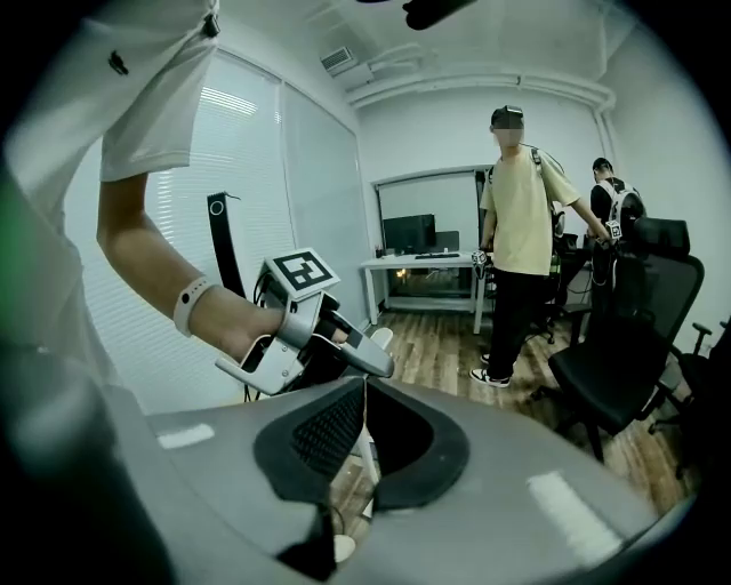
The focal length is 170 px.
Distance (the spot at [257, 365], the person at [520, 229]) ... 115.3 cm
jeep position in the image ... no jeep in view
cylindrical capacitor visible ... N
